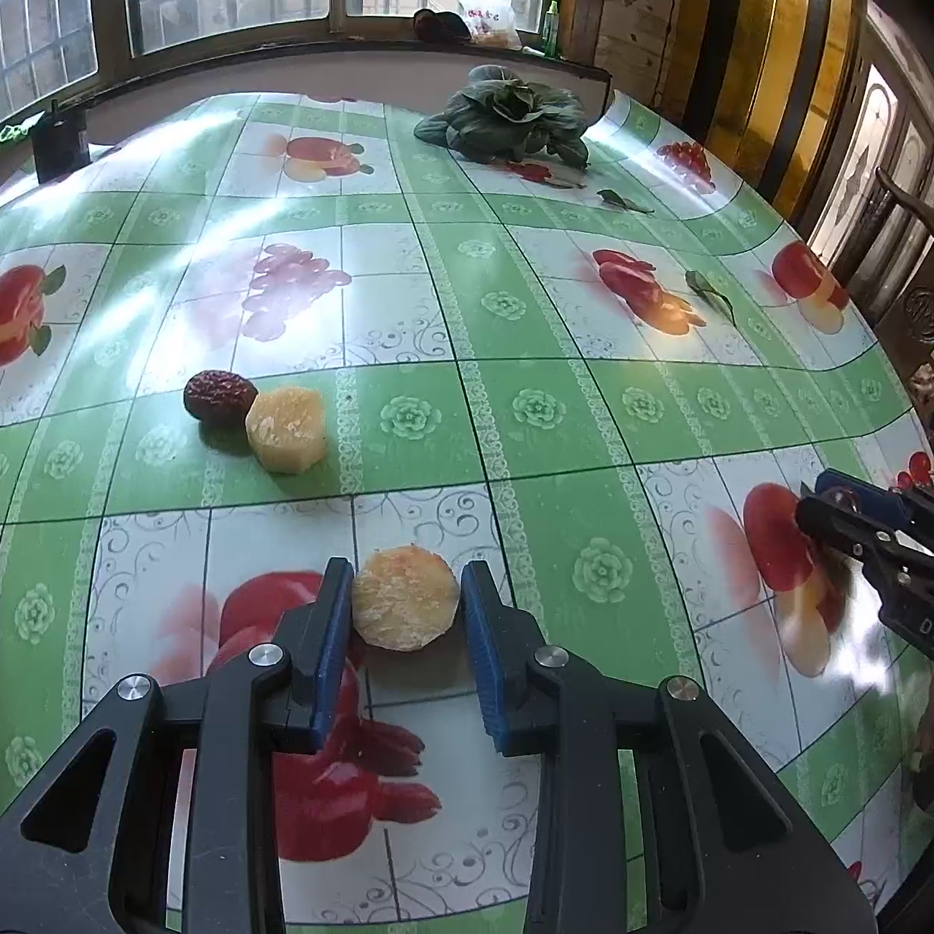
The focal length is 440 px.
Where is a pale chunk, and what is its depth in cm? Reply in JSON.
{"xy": [285, 426], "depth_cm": 13.6}
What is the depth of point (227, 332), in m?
0.188
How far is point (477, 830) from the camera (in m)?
0.089
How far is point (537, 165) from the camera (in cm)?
35.4
